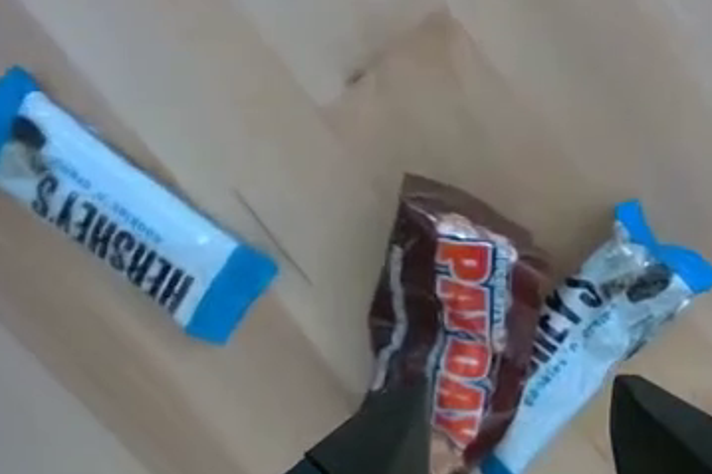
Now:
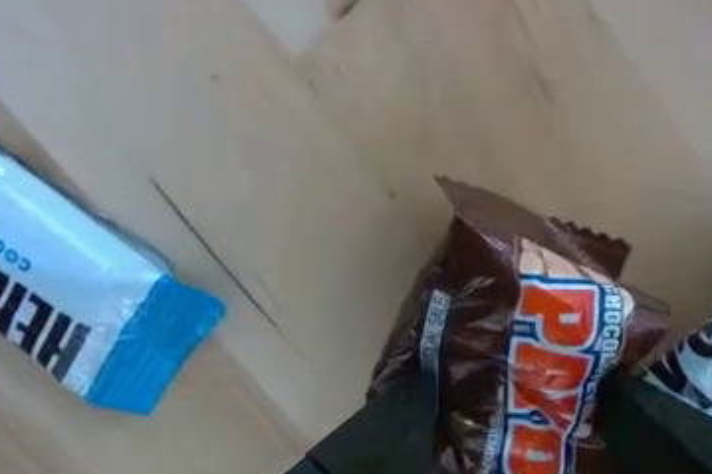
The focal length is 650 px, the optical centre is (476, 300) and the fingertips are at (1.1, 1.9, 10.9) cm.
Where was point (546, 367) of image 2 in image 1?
[458, 295]
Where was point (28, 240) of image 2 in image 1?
[159, 224]
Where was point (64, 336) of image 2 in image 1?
[177, 284]
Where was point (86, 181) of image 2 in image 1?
[192, 189]
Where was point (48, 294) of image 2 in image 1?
[170, 256]
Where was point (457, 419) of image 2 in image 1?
[413, 332]
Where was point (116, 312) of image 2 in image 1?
[209, 269]
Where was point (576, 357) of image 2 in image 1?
[477, 289]
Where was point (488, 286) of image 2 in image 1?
[419, 242]
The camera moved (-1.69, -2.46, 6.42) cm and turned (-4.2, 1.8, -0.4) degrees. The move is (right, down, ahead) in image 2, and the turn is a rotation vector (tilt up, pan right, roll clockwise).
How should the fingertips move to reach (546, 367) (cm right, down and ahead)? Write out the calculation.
In image 1: (458, 295)
Lens distortion: small
Without the rotation = (458, 295) rotated by (4.2, -1.8, 0.4) degrees = (438, 247)
Disparity in y = 247 - 367 = -120 px
Pixels from centre = 247 - 300 = -53 px
Depth = (focal length · move down - pixels from centre · move ahead) / disparity = (650 · (-2.46) - (-53) · 6.42) / (-120) = (-1599 - (-340.26)) / (-120) = -1258.74 / (-120) = 10.5 cm
Right of the camera = (x - centre x) · depth / focal length = (546 - 476) · 10.5 / 650 = 1.1 cm
Down from the camera = (y - centre y) · depth / focal length = (367 - 300) · 10.5 / 650 = 1.1 cm
Offset = (right, down, depth) - fingertips = (1.1, 1.1, 10.5) - (1.1, 1.9, 10.9) = (0.0, -0.8, -0.4) cm
Between the fingers? yes
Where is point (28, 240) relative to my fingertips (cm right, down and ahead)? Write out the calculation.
In image 1: (159, 224)
Lens distortion: small
Without the rotation = (159, 224) rotated by (4.2, -1.8, 0.4) degrees = (130, 171)
Disparity in x = 130 - 28 = 102 px
Pixels from centre = 130 - 476 = -346 px
Depth = (focal length · move right - pixels from centre · move ahead) / disparity = (650 · (-1.69) - (-346) · 6.42) / 102 = (-1098.5 - (-2221.32)) / 102 = 1122.82 / 102 = 11.0 cm
Right of the camera = (x - centre x) · depth / focal length = (28 - 476) · 11.0 / 650 = -7.6 cm
Down from the camera = (y - centre y) · depth / focal length = (240 - 300) · 11.0 / 650 = -1.0 cm
Offset = (right, down, depth) - fingertips = (-7.6, -1.0, 11.0) - (1.1, 1.9, 10.9) = (-8.7, -2.9, 0.1) cm
Between the fingers? no
